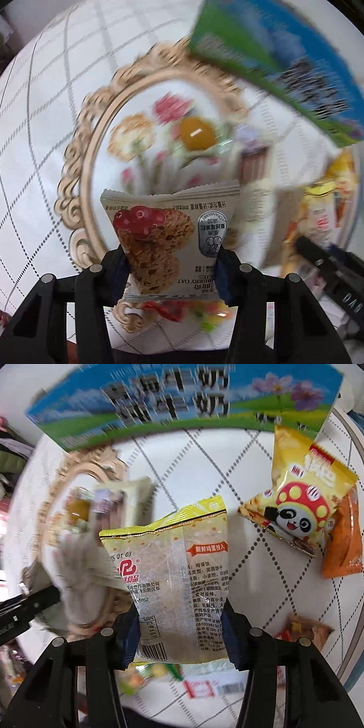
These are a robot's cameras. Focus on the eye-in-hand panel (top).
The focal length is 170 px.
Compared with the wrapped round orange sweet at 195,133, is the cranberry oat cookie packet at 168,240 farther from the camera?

no

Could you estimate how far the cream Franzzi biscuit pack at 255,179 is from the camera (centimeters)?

16.0 cm

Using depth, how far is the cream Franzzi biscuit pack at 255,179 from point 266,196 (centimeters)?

2.3 cm

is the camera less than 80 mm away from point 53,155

no

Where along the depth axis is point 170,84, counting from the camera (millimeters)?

147 mm

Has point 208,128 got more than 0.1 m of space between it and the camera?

yes

